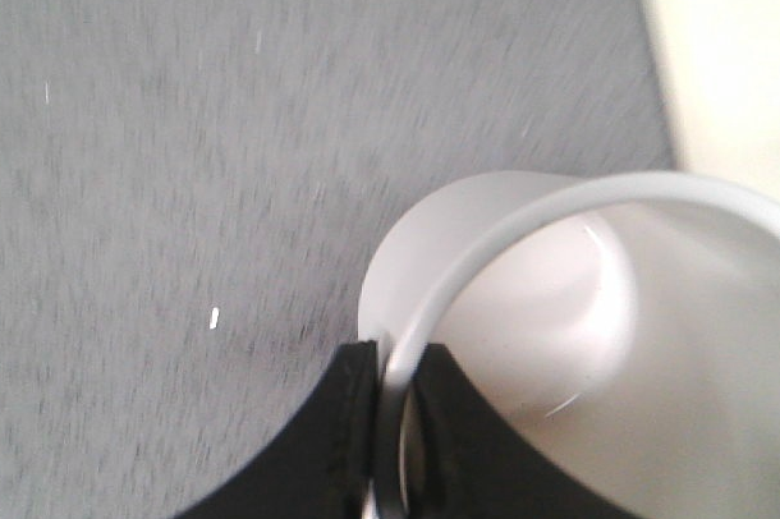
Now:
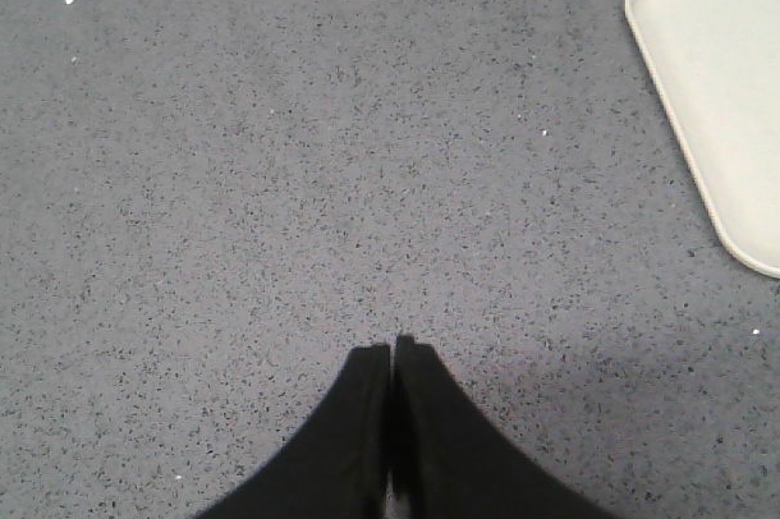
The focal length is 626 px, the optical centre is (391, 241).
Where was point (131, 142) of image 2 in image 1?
[26, 102]
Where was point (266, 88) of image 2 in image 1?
[191, 42]
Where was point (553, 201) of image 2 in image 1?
hidden
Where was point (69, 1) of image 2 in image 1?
out of view
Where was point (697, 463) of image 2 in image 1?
out of view
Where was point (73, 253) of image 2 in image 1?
out of view
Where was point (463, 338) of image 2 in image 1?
hidden
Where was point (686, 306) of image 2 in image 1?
hidden
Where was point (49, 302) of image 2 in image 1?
out of view
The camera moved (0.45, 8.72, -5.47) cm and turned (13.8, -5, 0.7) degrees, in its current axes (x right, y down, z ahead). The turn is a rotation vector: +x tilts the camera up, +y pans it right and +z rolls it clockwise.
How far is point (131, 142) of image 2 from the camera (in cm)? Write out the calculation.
In image 1: (26, 102)
Lens distortion: small
Corrected for the turn = (26, 102) rotated by (-13.8, 5, -0.7) degrees = (102, 262)
Disparity in y = 262 - 142 = 120 px
Pixels from centre = 262 - 241 = 21 px
Depth = (focal length * move down - pixels from centre * move ahead) / disparity = (626 * 8.72 - 21 * (-5.47)) / 120 = (5458.72 - (-114.87)) / 120 = 5573.59 / 120 = 46.4 cm
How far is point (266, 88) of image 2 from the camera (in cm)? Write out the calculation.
In image 1: (191, 42)
Lens distortion: small
Corrected for the turn = (191, 42) rotated by (-13.8, 5, -0.7) degrees = (256, 204)
Disparity in y = 204 - 88 = 116 px
Pixels from centre = 204 - 241 = -37 px
Depth = (focal length * move down - pixels from centre * move ahead) / disparity = (626 * 8.72 - (-37) * (-5.47)) / 116 = (5458.72 - 202.39) / 116 = 5256.33 / 116 = 45.3 cm
